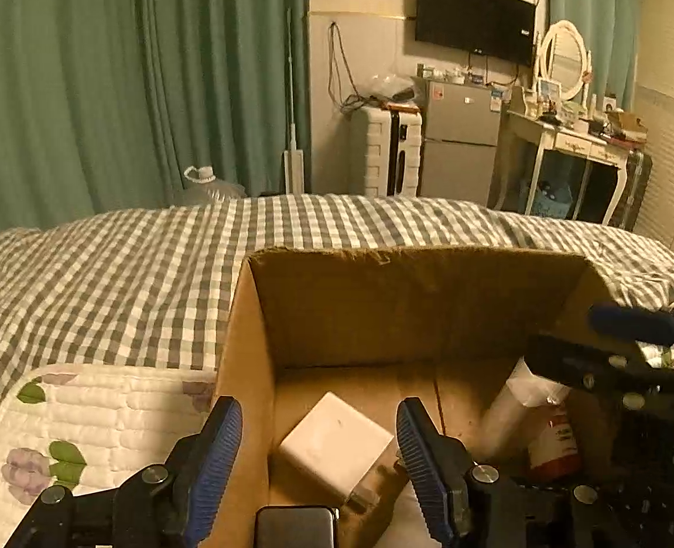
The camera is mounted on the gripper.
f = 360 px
What is the direct line distance between pixel (122, 170) and pixel (244, 133)? Answer in m. Roughly is fine.
0.7

What is the direct line distance between pixel (511, 104) and pixel (112, 163)? Answer in m. Roughly is fine.
2.1

What is the direct line distance between pixel (341, 189) and pixel (298, 335)? Answer in m. Roughly is fine.
2.0

So how far away from us is pixel (416, 438) in this picture? Answer in m. Roughly is fine.
0.1

Work out which of pixel (122, 170) and pixel (341, 189) is closer to the camera.
pixel (122, 170)

Say whether pixel (298, 335) is located less than 0.1 metres from the camera that shot this.
No.

Camera-to-pixel (112, 163) range? Answer in m. Roughly is fine.
1.4

